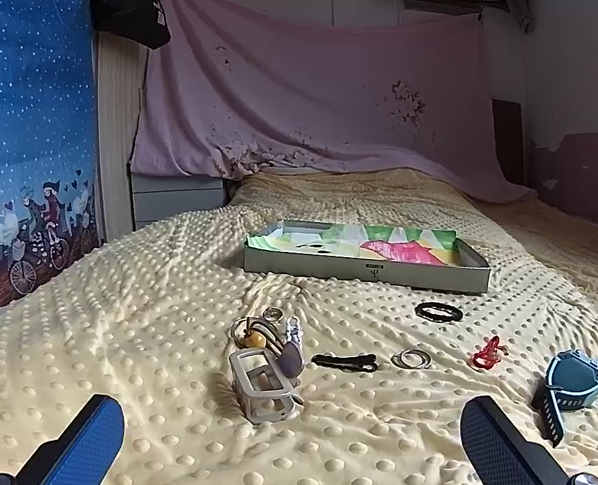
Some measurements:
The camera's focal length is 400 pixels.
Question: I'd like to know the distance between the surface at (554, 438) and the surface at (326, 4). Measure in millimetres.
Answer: 2169 mm

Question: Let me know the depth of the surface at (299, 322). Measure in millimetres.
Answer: 388 mm

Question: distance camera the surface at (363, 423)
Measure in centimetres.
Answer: 25 cm

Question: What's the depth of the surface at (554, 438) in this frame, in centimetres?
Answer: 22 cm

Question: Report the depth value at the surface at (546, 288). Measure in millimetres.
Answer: 539 mm

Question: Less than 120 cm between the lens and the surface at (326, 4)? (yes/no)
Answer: no

